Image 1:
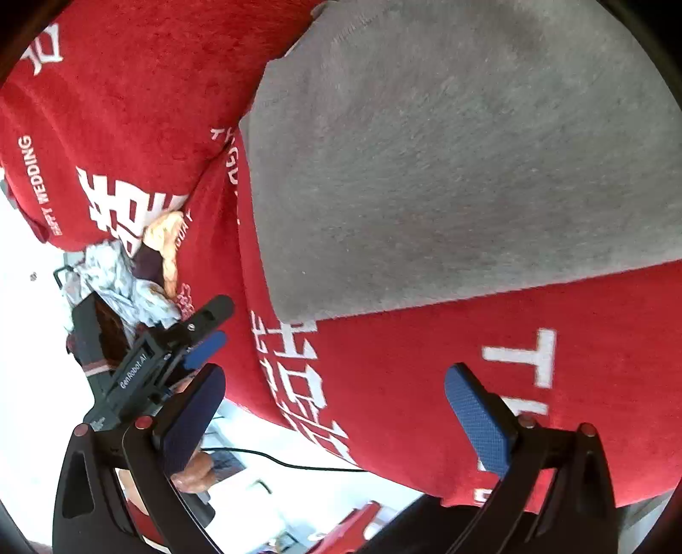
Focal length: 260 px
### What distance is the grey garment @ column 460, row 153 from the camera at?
The distance from the camera to the grey garment @ column 460, row 153 is 4.4 in.

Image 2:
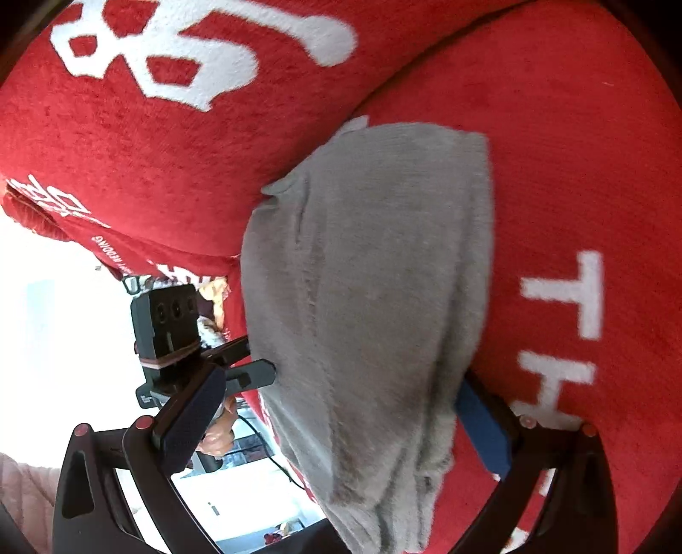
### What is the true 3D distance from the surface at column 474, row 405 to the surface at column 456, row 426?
As the crow flies, the surface at column 474, row 405 to the surface at column 456, row 426 is 1.6 in.

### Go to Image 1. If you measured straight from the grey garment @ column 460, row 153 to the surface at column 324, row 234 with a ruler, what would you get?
From the grey garment @ column 460, row 153 to the surface at column 324, row 234 it is 4.4 in.

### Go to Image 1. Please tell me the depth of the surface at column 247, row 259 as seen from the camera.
The range from the camera to the surface at column 247, row 259 is 13.8 in.

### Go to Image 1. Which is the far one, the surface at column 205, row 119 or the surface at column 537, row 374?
Between the surface at column 537, row 374 and the surface at column 205, row 119, the one that lies farther from the camera is the surface at column 205, row 119.

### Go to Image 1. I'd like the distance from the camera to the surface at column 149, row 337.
The surface at column 149, row 337 appears at a camera distance of 5.8 in.

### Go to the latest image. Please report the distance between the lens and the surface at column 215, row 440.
From the lens, the surface at column 215, row 440 is about 9.4 in away.

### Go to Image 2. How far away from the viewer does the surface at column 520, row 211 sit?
By my estimate, the surface at column 520, row 211 is 3.6 in from the camera.

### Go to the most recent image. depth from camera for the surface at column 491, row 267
The distance from the camera to the surface at column 491, row 267 is 4.2 in.

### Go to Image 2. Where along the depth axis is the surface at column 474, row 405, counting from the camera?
From the lens, the surface at column 474, row 405 is about 3.5 in away.

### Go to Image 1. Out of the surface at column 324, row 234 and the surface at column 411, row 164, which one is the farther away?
Between the surface at column 411, row 164 and the surface at column 324, row 234, the one that lies farther from the camera is the surface at column 324, row 234.

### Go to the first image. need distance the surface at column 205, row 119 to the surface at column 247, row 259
Measured point to point, the surface at column 205, row 119 and the surface at column 247, row 259 are 9.0 in apart.

